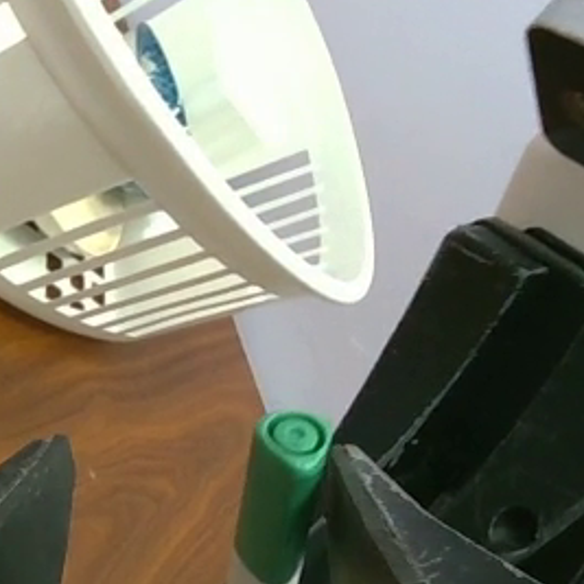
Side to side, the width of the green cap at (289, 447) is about 0.5 inches.
